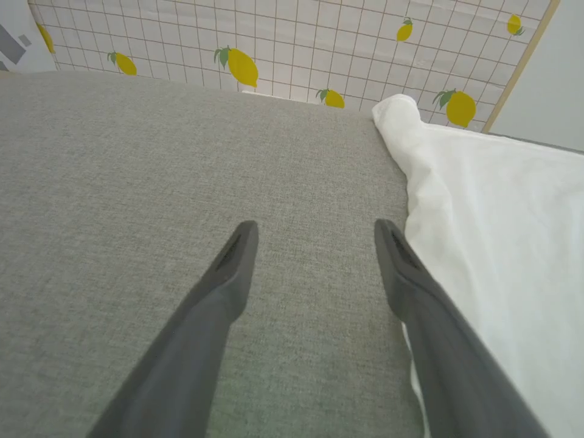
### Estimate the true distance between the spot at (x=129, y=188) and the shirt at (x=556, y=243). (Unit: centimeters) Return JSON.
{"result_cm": 28}

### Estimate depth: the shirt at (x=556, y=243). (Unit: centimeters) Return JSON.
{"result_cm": 19}

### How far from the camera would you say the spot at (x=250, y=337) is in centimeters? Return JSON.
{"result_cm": 13}

